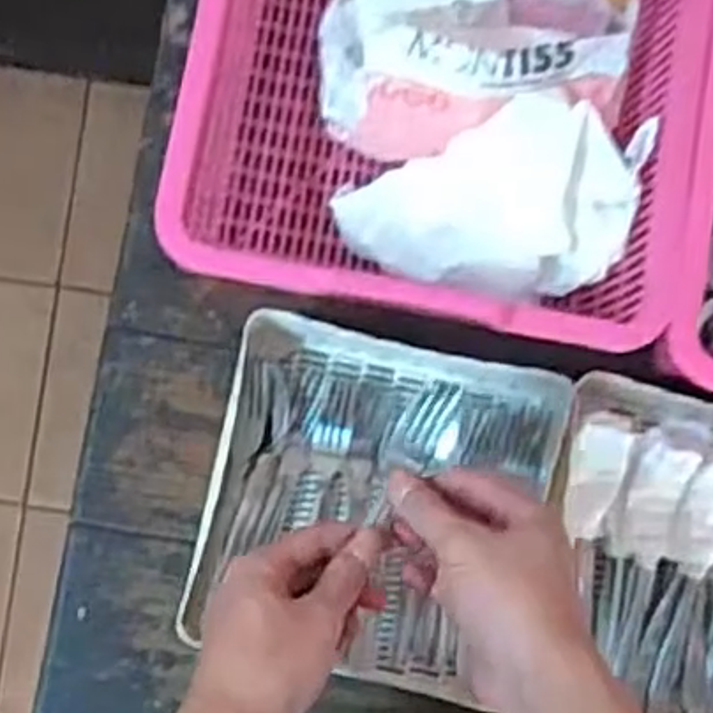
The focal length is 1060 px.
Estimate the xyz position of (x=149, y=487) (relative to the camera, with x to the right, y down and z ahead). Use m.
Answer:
(-0.139, 0.088, 0.693)

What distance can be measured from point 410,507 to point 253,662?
0.411ft

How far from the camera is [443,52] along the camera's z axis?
67.7 centimetres

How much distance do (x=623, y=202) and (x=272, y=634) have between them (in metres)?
0.372

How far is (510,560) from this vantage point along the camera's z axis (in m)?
0.511

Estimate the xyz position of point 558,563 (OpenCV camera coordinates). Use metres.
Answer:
(0.096, 0.101, 0.515)

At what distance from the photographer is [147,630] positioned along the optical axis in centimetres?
67.1

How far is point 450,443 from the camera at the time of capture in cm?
70.6

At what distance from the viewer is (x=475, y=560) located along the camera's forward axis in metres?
0.514

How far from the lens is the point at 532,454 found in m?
0.712

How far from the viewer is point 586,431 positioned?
67.8 cm

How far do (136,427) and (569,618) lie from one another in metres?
0.329

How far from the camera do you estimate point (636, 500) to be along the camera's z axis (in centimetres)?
69.1

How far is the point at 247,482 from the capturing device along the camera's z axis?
68.0 centimetres

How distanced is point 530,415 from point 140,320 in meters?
0.269

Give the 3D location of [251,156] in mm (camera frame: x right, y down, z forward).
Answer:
(-75, -136, 748)
